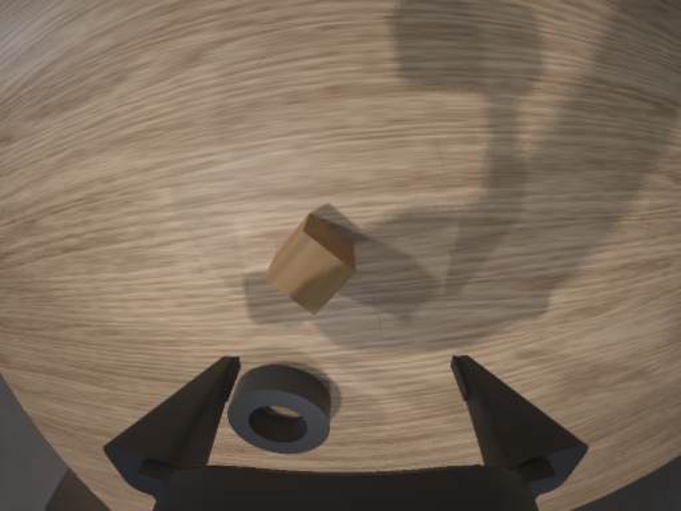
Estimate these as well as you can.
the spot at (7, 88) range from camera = 4.3 in
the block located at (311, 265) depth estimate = 4.8 in
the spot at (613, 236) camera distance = 5.5 in
